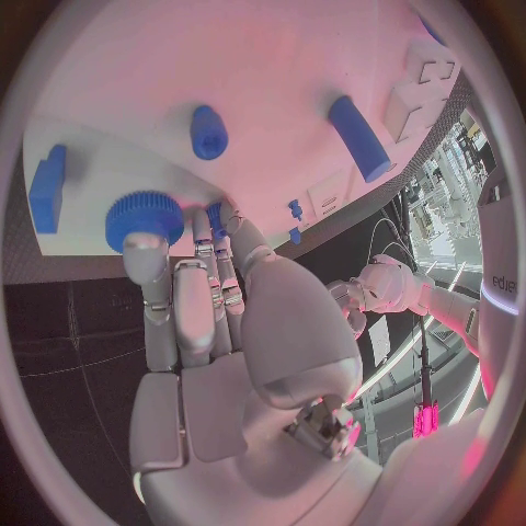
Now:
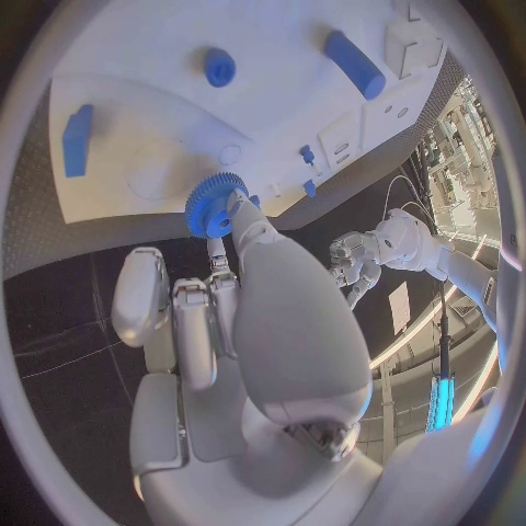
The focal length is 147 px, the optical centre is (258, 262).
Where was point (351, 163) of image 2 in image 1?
[336, 211]
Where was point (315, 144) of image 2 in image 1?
[303, 197]
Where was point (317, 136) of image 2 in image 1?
[306, 191]
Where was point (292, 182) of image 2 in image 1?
[277, 230]
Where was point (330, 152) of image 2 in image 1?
[318, 205]
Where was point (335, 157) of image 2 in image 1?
[322, 209]
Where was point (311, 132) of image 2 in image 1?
[301, 187]
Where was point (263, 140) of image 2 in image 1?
[251, 196]
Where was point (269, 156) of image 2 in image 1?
[256, 209]
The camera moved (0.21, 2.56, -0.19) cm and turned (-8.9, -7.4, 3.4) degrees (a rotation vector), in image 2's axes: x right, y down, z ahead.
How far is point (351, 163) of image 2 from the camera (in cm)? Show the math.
Same point in image 1: (336, 211)
Lens distortion: too large to triangulate
Depth ≈ 25.5 cm
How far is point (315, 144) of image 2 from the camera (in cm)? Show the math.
Same point in image 1: (303, 197)
Lens distortion: too large to triangulate
Depth ≈ 16.1 cm
